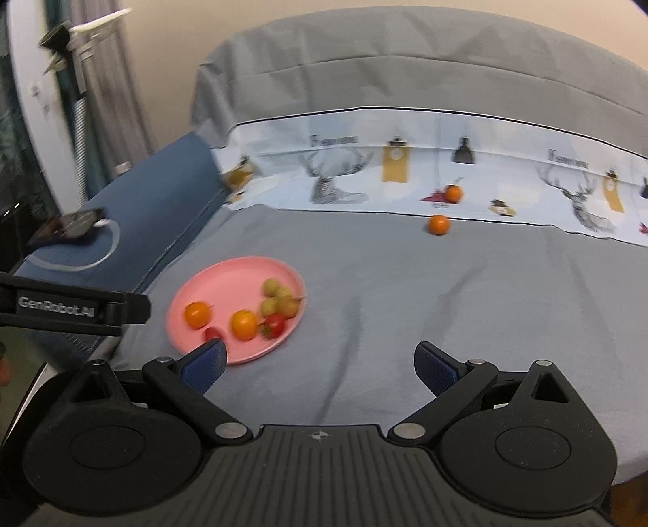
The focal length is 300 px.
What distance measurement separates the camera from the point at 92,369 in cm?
7.2

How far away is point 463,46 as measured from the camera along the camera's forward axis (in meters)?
0.491

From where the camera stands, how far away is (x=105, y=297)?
104 mm

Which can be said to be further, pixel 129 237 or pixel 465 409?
pixel 129 237

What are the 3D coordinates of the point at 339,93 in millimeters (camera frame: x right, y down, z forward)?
(42, -406, 606)

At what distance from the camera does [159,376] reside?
0.251ft

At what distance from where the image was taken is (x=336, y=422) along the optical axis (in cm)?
28.3

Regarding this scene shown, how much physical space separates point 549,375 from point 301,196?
63.1 cm

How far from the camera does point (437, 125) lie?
0.603 m

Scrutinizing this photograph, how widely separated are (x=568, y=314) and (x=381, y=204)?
1.361 ft

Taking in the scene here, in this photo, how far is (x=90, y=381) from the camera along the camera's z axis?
0.068 m

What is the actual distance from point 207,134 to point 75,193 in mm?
714

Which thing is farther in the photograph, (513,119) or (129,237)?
(513,119)

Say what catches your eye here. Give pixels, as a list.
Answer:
- red tomato [214, 333]

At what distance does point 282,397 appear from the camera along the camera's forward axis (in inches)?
12.52

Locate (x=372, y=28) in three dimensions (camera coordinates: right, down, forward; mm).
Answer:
(117, -549, 517)

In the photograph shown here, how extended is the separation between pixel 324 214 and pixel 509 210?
393 mm

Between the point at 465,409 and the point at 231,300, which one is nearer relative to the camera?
the point at 465,409
